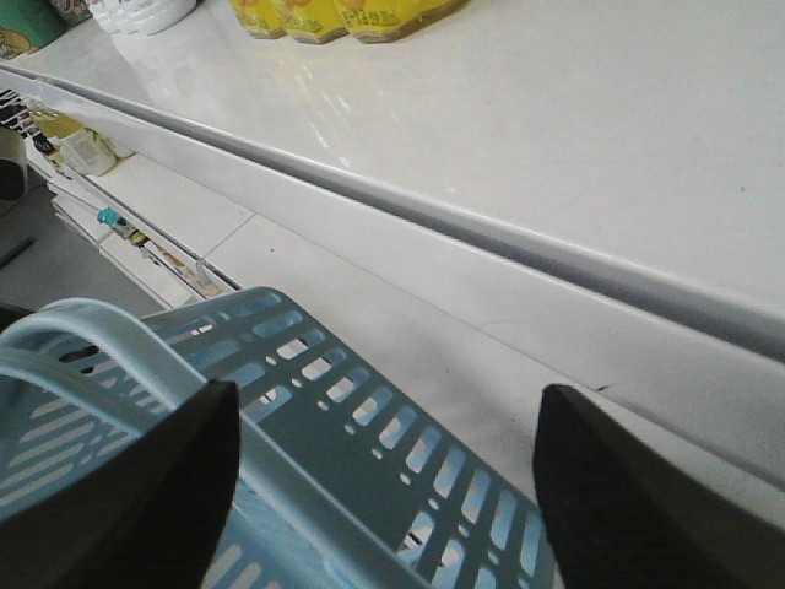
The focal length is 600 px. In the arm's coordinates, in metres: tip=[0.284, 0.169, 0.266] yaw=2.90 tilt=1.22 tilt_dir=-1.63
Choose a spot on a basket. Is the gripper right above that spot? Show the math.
Basket: pixel (358, 493)
Where the gripper would land: (412, 449)
Gap right in the picture ≈ -0.062 m
Gap up in the picture ≈ 0.047 m (measured parallel to the ground, though from here the point appears below the landing spot)
Picture right, in the arm's axes = (cos(yaw), sin(yaw)) = (cos(2.90), sin(2.90)) = (-0.971, 0.239)
Picture up, in the arm's axes = (-sin(yaw), cos(yaw)) = (-0.239, -0.971)
Move = gap right × picture right + gap up × picture up = -0.062 × (-0.971, 0.239) + 0.047 × (-0.239, -0.971) = (0.049, -0.060) m
New position = tip + move = (0.284, 0.169) + (0.049, -0.060) = (0.333, 0.109) m
Distance to move = √(0.049² + (-0.060)²) = 0.077 m
Lined up (within 0.02 m)? 0.077 ≥ 0.02, so no
